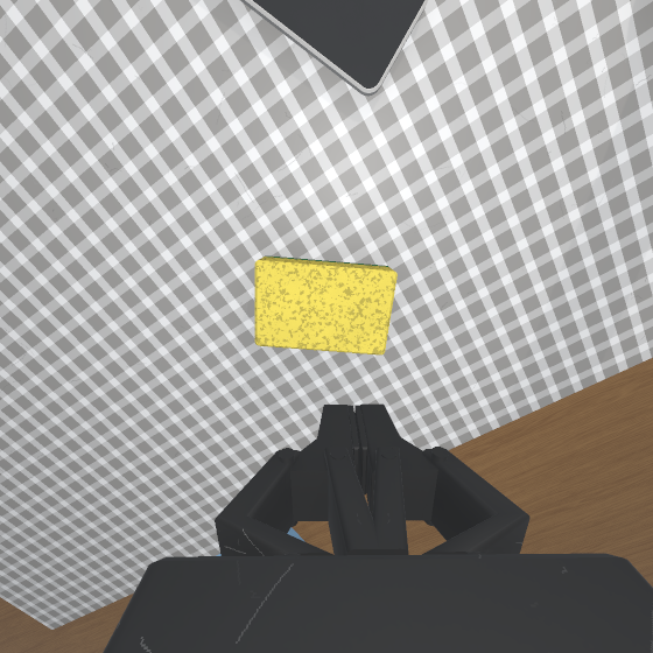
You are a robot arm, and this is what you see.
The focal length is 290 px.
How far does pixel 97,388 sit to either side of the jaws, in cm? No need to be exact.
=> Measured left/right from the fingertips, pixel 97,388 sits 24 centimetres left.
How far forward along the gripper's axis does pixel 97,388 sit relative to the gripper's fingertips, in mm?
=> Along the tool axis, pixel 97,388 sits beyond the tool tip by 160 millimetres.
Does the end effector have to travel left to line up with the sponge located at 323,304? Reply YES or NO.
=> YES
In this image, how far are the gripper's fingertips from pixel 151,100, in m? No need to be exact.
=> The separation between the fingertips and pixel 151,100 measures 0.26 metres.
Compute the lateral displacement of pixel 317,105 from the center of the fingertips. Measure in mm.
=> In the left-right direction, pixel 317,105 is displaced from the claw by 17 millimetres left.
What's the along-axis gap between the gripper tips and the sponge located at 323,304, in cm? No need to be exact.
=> The gripper's remaining advance to be level with the sponge located at 323,304 is 13 centimetres.
